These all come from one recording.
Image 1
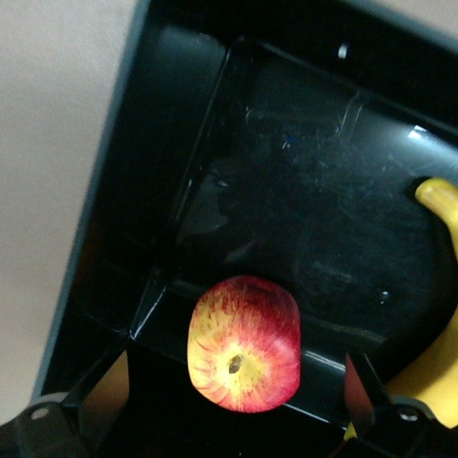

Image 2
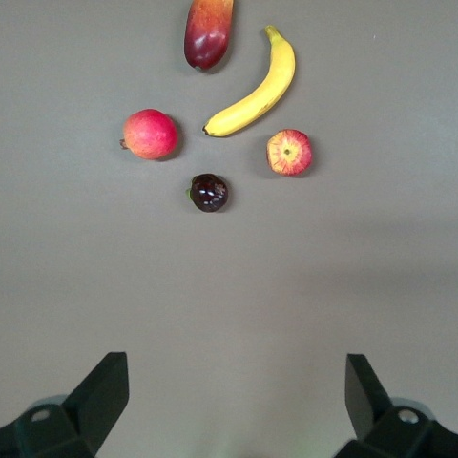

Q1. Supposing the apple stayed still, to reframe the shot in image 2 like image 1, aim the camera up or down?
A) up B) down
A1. A) up

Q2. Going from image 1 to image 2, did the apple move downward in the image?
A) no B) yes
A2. A) no

